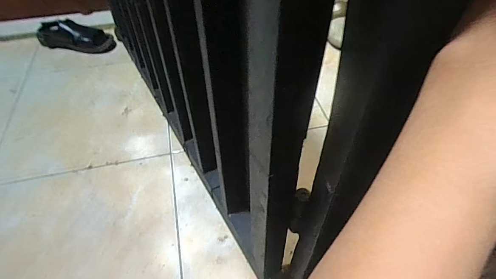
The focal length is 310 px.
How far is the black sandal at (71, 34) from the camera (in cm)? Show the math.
Edge pixels: (36, 33), (116, 44)
True size ≈ 24.9 cm
Size in the image = √((116 − 36)² + (44 − 33)²) = 81 px
Depth = focal length × true size ÷ size in the image = 310 × 24.9 ÷ 81 = 95.3 cm
